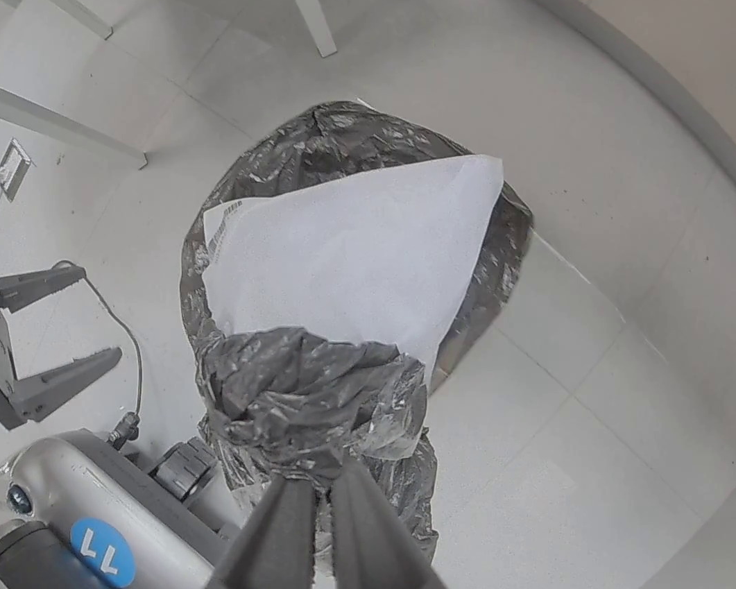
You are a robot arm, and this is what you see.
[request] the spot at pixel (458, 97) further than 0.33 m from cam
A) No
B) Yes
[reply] B
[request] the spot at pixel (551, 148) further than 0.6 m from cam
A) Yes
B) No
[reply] B
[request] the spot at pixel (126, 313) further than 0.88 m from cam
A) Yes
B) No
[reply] B
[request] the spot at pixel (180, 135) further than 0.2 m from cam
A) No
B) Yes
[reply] B
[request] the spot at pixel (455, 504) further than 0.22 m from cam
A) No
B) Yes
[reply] B
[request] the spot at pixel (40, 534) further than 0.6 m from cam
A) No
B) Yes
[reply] A
